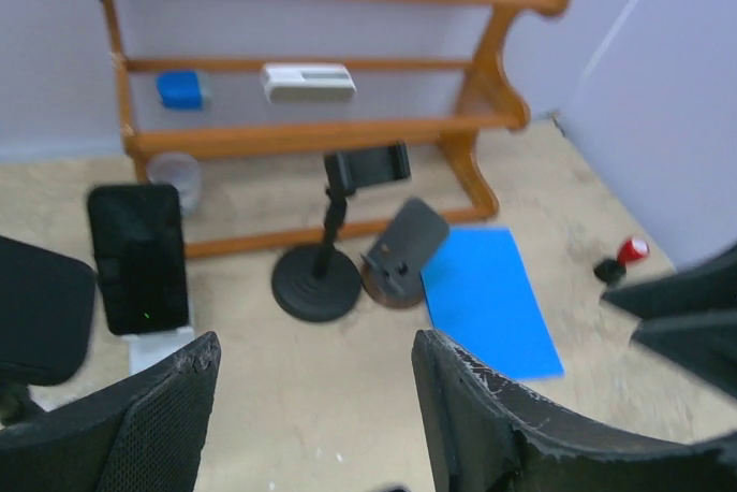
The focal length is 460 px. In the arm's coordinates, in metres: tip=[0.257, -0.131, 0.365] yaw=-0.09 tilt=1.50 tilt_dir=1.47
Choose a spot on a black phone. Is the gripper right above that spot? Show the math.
Black phone: at (133, 210)
Going straight down, the gripper lands: below the picture
Offset right in the picture ≈ -0.144 m
Offset up in the picture ≈ 0.203 m
Picture right, in the arm's axes = (cos(yaw), sin(yaw)) = (cos(-0.09), sin(-0.09)) = (0.996, -0.090)
Picture up, in the arm's axes = (-sin(yaw), cos(yaw)) = (0.090, 0.996)
Move = offset right * picture right + offset up * picture up = -0.144 * (0.996, -0.090) + 0.203 * (0.090, 0.996) = (-0.125, 0.215) m
New position = tip + move = (0.257, -0.131) + (-0.125, 0.215) = (0.132, 0.084) m
Length of the move = sqrt((-0.125)^2 + 0.215^2) = 0.249 m
Lined up (within 0.02 m)? 0.249 >= 0.02, so no
